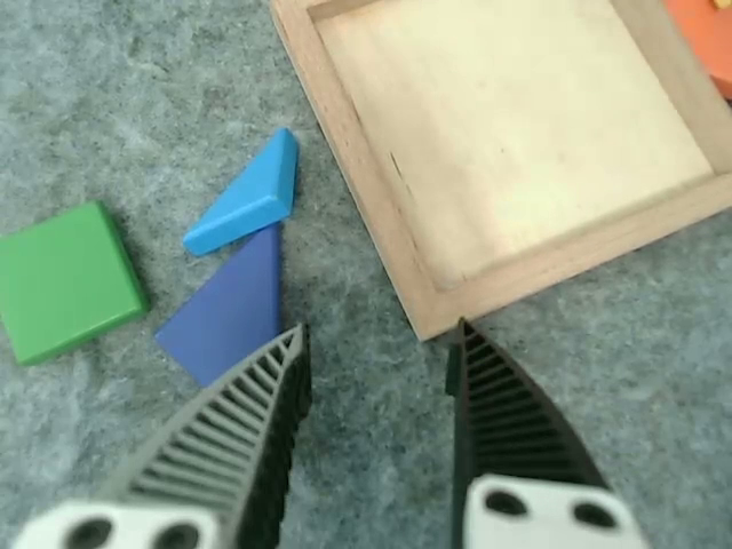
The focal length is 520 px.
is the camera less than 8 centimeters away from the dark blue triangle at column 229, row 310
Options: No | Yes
No
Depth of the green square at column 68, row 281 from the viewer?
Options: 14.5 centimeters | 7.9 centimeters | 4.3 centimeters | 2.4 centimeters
14.5 centimeters
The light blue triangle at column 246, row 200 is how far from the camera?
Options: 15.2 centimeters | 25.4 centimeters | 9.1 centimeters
15.2 centimeters
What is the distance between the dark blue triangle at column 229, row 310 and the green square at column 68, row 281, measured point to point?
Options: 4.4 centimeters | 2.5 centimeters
4.4 centimeters
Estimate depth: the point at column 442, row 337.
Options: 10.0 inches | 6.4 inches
6.4 inches
